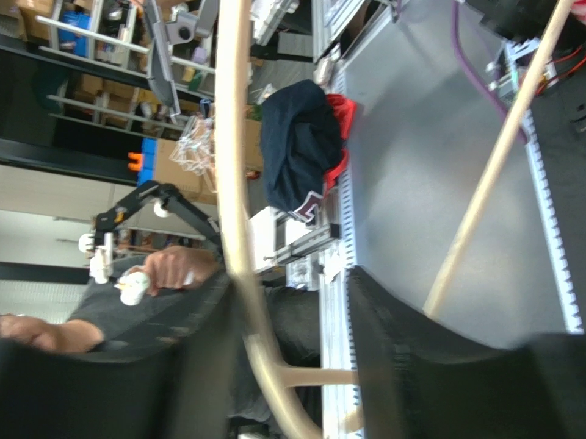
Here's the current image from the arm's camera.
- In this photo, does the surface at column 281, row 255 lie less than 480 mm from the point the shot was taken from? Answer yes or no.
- no
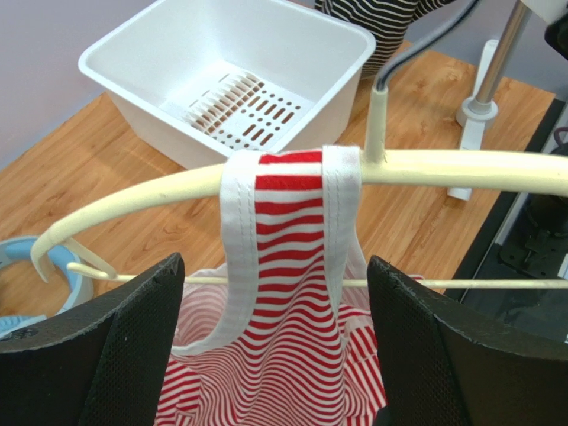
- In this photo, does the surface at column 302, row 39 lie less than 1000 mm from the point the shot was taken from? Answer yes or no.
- yes
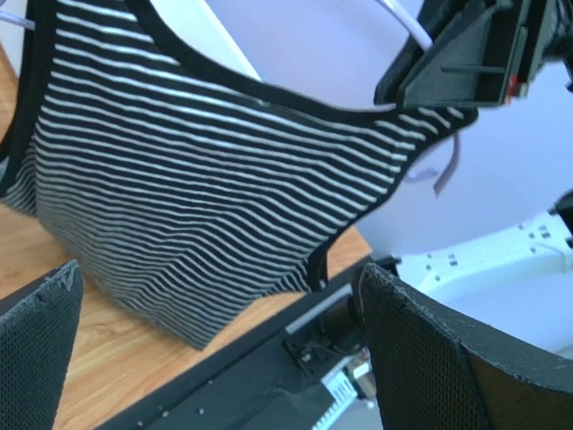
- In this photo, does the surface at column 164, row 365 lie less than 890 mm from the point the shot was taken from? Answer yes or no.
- yes
